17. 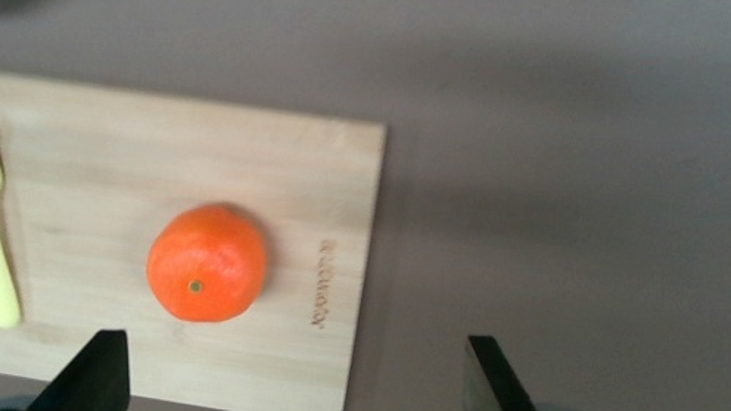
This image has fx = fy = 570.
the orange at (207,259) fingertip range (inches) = 7.6
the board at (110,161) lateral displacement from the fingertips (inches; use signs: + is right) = -5.6
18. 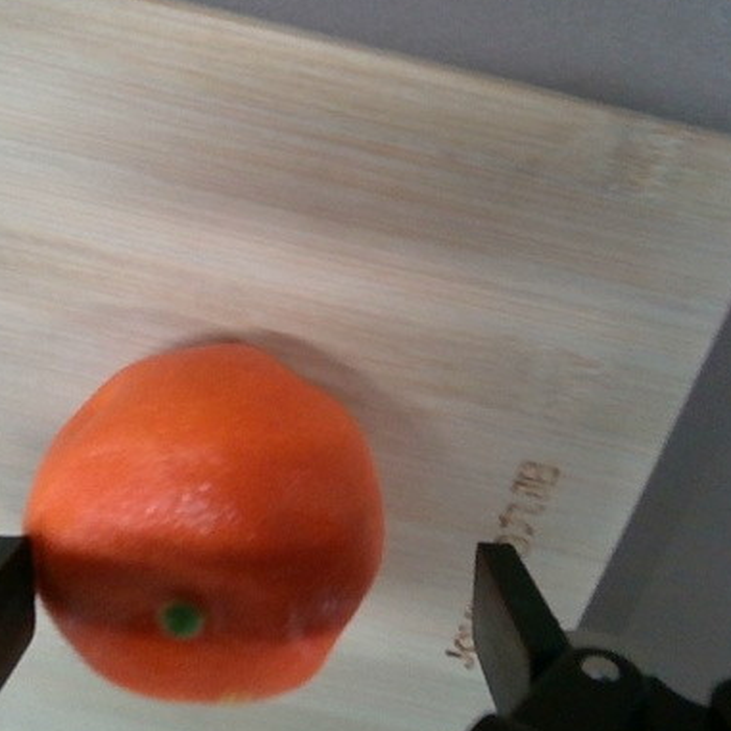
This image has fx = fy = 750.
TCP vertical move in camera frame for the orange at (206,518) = up
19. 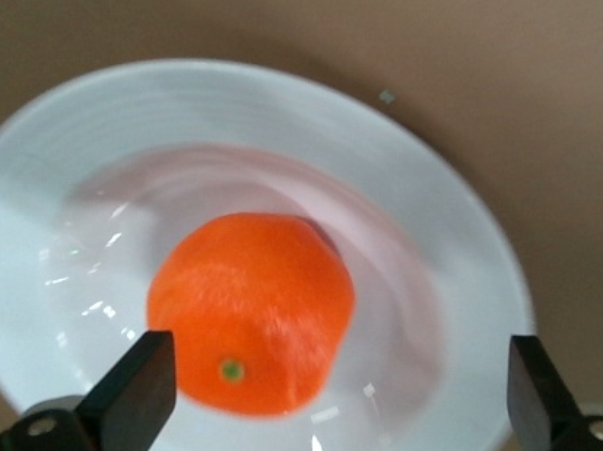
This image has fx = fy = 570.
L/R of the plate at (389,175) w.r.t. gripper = right
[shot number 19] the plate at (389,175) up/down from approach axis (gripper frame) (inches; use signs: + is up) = 2.1
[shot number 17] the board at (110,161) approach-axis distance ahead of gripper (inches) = 9.1
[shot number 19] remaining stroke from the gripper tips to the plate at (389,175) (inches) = 0.9
